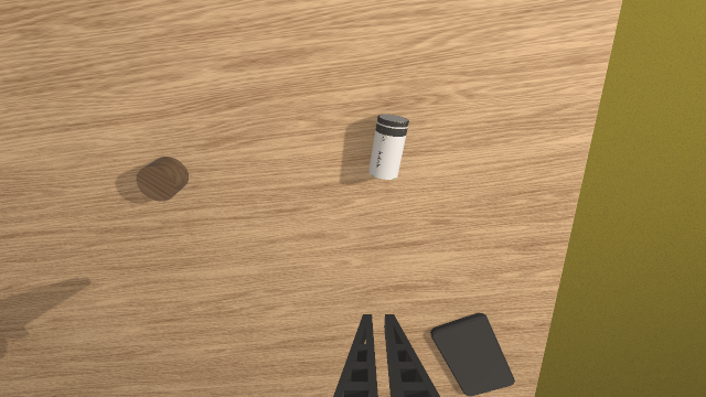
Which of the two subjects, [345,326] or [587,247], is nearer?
[345,326]

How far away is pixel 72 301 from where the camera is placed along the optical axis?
0.377 metres

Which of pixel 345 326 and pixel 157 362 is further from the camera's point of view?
pixel 157 362

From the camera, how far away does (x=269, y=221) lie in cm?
32.3

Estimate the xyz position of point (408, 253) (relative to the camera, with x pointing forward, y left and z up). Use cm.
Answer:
(33.9, -5.9, -5.8)

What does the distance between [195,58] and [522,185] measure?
0.306 metres

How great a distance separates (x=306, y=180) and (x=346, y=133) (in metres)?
0.059

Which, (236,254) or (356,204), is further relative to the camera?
(236,254)

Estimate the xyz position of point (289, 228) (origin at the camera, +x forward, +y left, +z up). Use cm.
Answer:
(32.7, 6.5, -3.1)

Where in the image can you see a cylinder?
(162, 179)

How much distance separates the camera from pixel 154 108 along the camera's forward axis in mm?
272

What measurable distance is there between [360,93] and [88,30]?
21.4cm

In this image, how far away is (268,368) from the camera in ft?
1.414

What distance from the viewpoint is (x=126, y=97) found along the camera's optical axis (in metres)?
0.268

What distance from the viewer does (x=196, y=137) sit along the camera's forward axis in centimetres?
28.3

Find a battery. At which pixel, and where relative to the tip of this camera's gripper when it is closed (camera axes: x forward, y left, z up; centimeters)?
(387,146), offset (12.9, -1.8, 9.2)

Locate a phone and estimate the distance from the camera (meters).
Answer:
[473, 354], 0.401 meters

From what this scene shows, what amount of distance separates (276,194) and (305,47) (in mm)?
134

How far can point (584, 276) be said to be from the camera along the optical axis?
123.6cm

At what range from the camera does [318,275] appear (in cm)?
35.5
